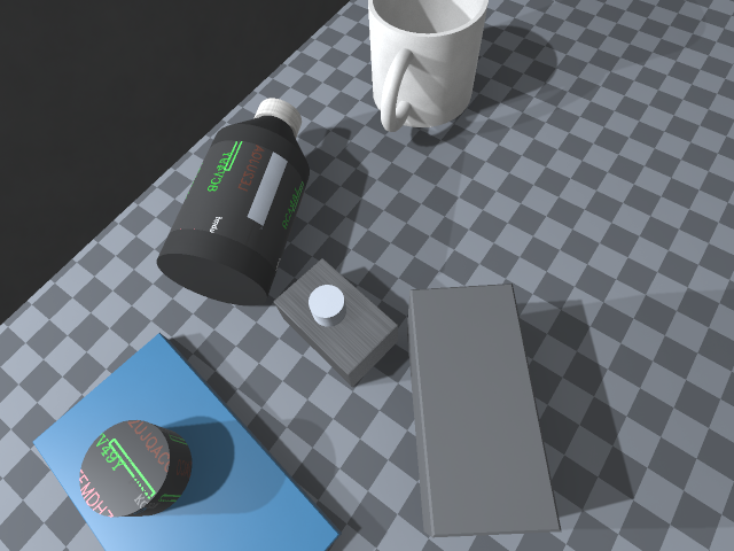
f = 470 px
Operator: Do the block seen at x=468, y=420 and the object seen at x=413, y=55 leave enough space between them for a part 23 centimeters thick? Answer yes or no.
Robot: no
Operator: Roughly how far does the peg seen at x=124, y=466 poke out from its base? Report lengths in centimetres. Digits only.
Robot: 3
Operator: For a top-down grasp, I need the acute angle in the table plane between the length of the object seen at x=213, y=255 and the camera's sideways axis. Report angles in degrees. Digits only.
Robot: 77
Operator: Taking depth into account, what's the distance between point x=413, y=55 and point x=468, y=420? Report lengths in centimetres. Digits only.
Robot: 22
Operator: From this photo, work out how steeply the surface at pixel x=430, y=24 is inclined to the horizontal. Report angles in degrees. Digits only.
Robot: 90
